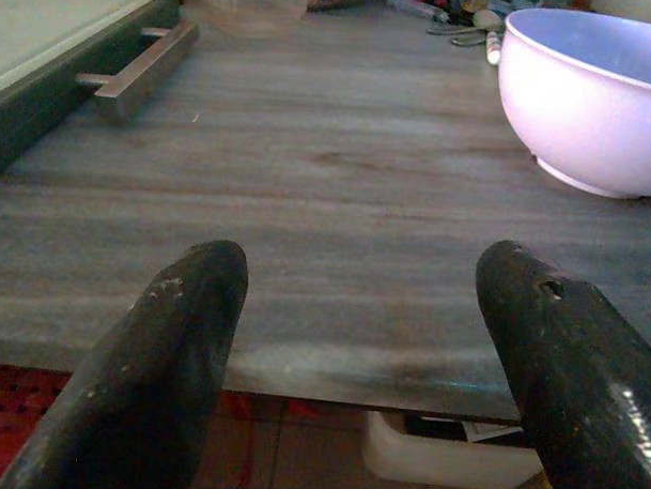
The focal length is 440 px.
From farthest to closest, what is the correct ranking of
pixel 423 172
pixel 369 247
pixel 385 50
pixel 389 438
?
pixel 389 438 → pixel 385 50 → pixel 423 172 → pixel 369 247

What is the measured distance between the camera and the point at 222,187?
19.1 centimetres

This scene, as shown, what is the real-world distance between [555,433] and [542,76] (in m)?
0.167

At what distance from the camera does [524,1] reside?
1.620ft

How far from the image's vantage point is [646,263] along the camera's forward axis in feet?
0.599

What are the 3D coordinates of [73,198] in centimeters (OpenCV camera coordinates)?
(-10.0, -1.8, 17.5)

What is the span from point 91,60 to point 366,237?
0.613 ft

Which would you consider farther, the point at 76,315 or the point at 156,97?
the point at 156,97

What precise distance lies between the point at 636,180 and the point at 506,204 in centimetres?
5.5

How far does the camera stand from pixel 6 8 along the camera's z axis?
273mm

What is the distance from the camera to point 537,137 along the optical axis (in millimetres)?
206

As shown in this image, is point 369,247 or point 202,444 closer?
point 202,444

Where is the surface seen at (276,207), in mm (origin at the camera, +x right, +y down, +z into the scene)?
(-20, -16, 185)

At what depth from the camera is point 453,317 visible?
5.93 inches

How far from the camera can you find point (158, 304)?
70 mm

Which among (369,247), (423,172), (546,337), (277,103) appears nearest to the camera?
(546,337)

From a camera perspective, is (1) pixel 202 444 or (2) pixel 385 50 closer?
(1) pixel 202 444

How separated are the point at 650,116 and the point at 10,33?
31.5 centimetres

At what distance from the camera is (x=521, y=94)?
0.660 ft

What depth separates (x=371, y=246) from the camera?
6.78 inches

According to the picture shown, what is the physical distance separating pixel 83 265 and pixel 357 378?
0.327ft

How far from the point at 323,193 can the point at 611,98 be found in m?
0.121

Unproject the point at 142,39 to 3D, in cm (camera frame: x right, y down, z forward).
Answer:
(-12.3, -13.9, 29.7)
